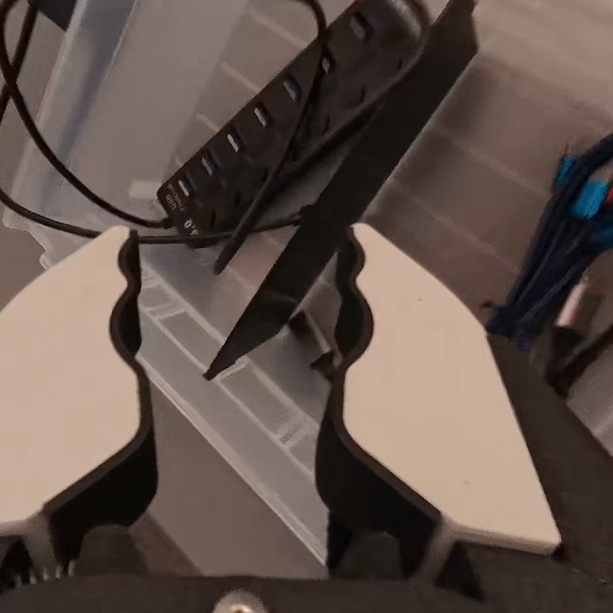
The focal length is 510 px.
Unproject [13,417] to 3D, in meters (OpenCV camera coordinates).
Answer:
(-0.043, 0.016, 0.071)

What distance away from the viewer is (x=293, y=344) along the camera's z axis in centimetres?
30.7

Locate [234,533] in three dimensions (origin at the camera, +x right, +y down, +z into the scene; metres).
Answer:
(-0.055, 0.157, 0.374)

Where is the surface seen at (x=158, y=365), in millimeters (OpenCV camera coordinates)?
(-73, 27, 242)

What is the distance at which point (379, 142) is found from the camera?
0.223 m

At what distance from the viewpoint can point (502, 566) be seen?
64mm

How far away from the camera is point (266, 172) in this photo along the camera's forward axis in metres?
0.276

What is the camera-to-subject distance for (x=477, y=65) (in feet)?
0.817

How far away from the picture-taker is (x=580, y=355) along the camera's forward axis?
0.242 m

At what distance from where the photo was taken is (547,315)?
0.812 feet

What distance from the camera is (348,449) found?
7.4 centimetres

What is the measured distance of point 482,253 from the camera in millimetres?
266
